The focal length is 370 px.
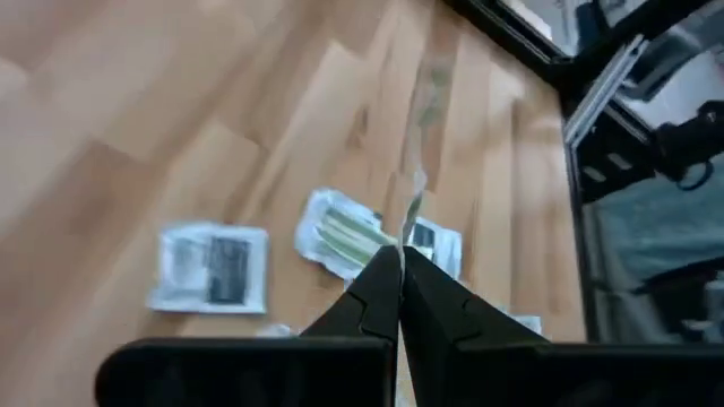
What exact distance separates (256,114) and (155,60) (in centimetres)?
6.9

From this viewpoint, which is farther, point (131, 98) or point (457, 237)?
point (457, 237)

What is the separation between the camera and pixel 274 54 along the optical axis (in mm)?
286

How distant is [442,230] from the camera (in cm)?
29.3

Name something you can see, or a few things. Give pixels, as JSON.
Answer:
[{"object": "narrow strip", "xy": [412, 204]}]

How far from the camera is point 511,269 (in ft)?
1.039

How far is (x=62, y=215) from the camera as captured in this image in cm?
17.4

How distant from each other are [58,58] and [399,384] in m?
0.272

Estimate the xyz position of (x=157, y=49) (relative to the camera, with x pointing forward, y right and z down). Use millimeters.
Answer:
(237, -135, -103)

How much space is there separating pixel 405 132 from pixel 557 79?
12.90 inches

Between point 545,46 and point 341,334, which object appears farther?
point 545,46

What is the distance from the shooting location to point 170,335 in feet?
0.574

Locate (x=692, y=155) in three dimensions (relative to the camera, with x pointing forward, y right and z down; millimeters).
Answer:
(568, 515, -80)

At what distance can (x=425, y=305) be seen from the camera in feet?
0.239

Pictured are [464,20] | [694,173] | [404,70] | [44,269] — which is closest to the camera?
[44,269]

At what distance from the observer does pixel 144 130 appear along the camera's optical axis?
0.690 feet

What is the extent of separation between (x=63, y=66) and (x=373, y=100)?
0.700ft

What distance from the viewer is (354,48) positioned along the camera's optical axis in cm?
33.9
